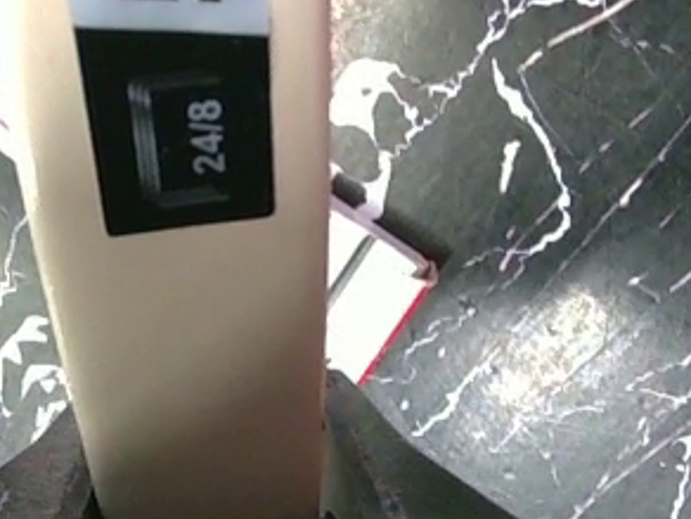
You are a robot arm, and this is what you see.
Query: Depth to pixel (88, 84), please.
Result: 0.066 m
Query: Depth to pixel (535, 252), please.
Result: 0.202 m
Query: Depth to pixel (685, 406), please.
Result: 0.200 m
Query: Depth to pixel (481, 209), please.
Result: 0.204 m
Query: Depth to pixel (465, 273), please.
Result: 0.210 m
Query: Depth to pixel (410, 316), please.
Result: 0.217 m
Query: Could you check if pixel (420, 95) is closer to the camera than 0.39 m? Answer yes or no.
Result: Yes
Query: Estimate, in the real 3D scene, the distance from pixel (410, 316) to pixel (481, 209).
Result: 0.031 m
